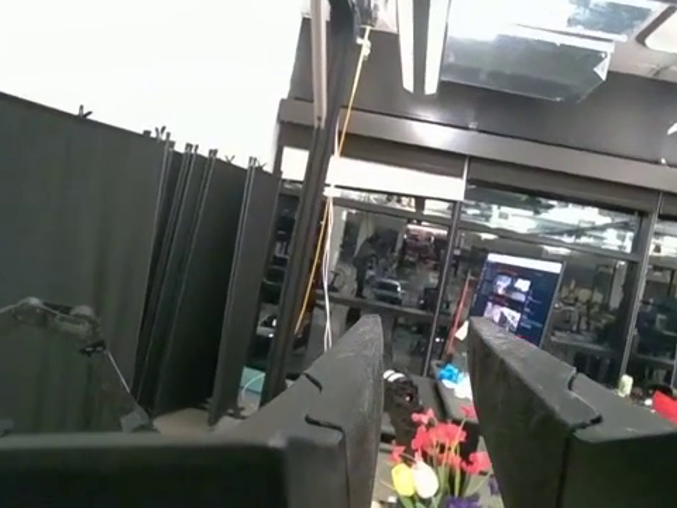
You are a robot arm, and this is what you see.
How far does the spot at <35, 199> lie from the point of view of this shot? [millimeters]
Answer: About 2102 mm.
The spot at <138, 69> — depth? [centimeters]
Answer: About 247.2 cm.
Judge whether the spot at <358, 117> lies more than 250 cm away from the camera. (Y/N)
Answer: Y.
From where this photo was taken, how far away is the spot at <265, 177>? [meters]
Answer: About 2.961 m.
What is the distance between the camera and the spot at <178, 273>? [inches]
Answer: About 109.7 in.
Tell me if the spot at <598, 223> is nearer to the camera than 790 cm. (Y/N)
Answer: Y.
